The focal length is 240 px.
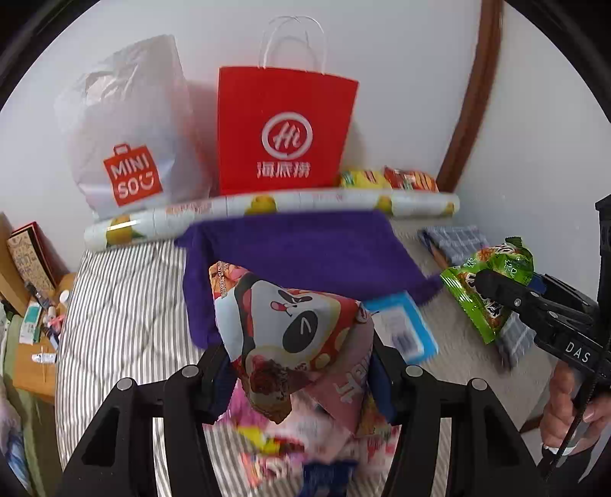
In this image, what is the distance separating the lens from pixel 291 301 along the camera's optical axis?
84 mm

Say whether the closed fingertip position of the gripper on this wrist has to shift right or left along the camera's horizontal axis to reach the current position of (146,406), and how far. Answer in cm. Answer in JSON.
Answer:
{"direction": "left", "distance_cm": 5.3}

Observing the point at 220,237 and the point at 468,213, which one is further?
the point at 468,213

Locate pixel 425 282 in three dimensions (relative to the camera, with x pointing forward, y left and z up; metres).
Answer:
(0.324, -0.190, -0.027)

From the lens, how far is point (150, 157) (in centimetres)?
26.4

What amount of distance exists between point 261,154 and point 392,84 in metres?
0.386

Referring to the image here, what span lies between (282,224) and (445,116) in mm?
612

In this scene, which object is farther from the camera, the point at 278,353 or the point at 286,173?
the point at 286,173

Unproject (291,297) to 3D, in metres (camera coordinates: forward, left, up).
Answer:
(0.086, 0.004, -0.012)

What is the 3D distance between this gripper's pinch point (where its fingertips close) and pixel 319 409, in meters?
0.119

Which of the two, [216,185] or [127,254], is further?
[216,185]

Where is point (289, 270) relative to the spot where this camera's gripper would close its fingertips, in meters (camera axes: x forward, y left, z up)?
(0.219, 0.018, 0.028)

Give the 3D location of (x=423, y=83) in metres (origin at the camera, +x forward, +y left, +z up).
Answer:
(0.413, -0.320, 0.475)

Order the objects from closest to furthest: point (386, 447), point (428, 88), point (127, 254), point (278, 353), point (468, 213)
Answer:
1. point (278, 353)
2. point (386, 447)
3. point (127, 254)
4. point (428, 88)
5. point (468, 213)

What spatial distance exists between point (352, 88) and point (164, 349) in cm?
47.3

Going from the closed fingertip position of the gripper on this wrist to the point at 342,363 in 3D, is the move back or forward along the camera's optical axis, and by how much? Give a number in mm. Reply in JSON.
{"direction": "back", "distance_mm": 46}

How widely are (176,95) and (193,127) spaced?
0.244 ft

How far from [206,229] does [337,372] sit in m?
0.320

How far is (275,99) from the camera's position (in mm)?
288

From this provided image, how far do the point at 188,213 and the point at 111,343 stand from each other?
0.227 metres

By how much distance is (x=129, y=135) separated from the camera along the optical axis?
22.2 cm

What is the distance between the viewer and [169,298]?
28.6 centimetres

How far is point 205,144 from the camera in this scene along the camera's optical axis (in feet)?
1.288

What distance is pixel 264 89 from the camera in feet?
0.888

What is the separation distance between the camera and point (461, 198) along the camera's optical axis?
63.3cm

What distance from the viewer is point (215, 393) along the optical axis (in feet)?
0.216

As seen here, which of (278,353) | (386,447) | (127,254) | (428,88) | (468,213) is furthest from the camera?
(468,213)
